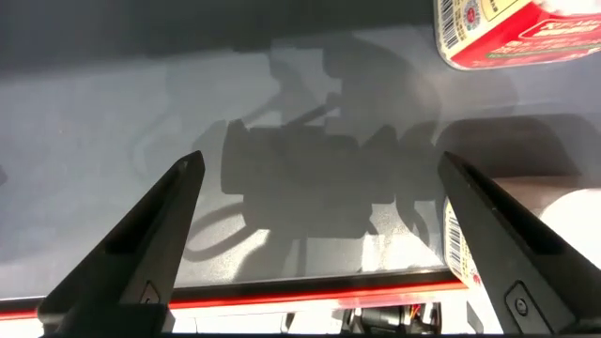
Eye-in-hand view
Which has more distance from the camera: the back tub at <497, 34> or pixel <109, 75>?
pixel <109, 75>

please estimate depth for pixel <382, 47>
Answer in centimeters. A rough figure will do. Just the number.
17

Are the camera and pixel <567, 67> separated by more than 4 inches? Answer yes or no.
Yes.

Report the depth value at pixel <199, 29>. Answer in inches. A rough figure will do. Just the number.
7

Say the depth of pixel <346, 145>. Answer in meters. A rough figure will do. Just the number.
0.18

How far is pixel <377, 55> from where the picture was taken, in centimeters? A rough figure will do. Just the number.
17

